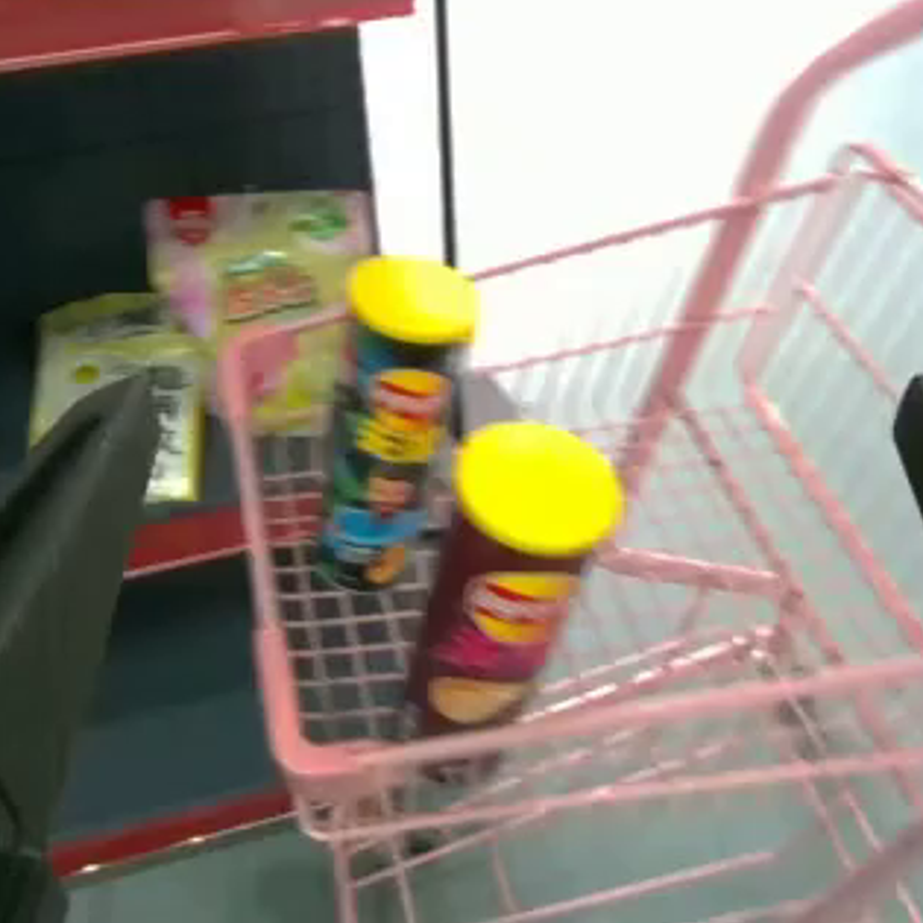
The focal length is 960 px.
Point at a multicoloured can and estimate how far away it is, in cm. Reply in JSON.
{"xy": [408, 294], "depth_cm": 46.8}
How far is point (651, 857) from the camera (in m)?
1.00
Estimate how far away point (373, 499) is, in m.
0.53
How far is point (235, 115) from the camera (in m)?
0.84
